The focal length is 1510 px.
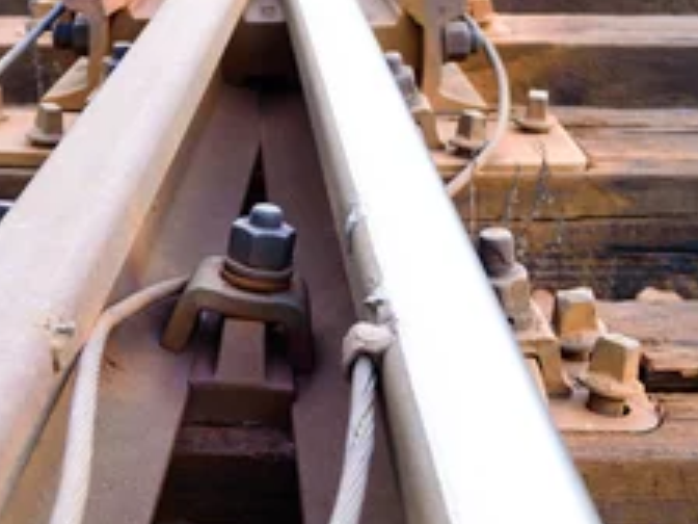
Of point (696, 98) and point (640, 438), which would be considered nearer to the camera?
point (640, 438)

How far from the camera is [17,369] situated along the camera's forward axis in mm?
972

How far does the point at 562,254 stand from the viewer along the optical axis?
7.14 ft

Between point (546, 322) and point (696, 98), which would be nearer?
point (546, 322)

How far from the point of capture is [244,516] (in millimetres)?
1525

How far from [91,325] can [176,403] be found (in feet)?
0.63

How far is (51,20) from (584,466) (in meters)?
1.31

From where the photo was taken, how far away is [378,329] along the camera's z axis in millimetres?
1135

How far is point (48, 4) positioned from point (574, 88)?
1.04 meters

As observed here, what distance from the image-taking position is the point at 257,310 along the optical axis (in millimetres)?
1418

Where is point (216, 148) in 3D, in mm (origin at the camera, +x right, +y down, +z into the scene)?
(-177, -152, 2011)

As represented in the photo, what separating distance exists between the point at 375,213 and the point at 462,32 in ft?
3.31

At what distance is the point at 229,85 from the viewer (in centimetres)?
229

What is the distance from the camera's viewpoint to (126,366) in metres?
1.40

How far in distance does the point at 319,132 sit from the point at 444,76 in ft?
2.80

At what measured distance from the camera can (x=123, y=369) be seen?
1.39 m

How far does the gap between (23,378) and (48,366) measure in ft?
0.18

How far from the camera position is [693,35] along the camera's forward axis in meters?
3.01

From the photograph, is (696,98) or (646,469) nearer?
(646,469)

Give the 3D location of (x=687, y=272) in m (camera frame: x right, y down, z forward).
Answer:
(0.49, 0.02, 2.24)

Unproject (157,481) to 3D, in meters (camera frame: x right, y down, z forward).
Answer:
(-0.16, 0.19, 1.26)
